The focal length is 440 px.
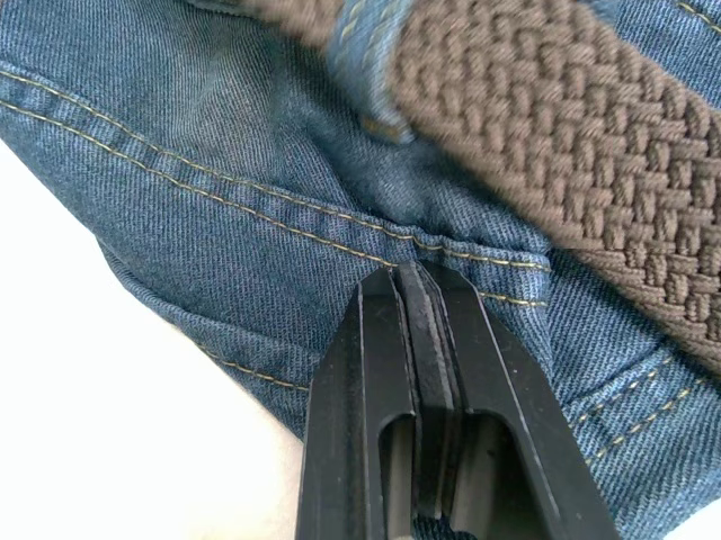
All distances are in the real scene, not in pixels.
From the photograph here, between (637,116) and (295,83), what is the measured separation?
70 millimetres

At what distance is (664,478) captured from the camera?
0.080 m

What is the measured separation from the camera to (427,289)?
0.076 meters

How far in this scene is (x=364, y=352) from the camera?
6.4 centimetres

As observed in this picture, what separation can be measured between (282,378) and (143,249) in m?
0.044

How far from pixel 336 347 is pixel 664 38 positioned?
9.4 cm

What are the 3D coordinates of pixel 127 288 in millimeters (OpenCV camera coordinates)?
(-59, 6, 111)

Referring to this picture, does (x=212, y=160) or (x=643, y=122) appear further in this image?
(x=212, y=160)

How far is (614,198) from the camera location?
0.256 ft

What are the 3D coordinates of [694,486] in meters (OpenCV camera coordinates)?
(0.060, 0.039, 0.077)

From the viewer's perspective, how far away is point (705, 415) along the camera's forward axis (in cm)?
8.2

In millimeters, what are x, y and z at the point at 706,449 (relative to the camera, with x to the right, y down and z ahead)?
(63, 33, 79)

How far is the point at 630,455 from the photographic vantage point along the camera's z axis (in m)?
0.083

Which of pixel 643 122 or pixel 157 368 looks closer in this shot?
pixel 643 122

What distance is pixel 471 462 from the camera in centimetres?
6.0

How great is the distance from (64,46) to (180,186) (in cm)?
5.1

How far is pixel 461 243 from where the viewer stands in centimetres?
8.8

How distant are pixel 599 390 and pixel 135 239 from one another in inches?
4.14

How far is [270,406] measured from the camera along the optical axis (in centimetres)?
10.3

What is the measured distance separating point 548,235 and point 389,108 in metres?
0.039

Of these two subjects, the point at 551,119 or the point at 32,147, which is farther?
the point at 32,147
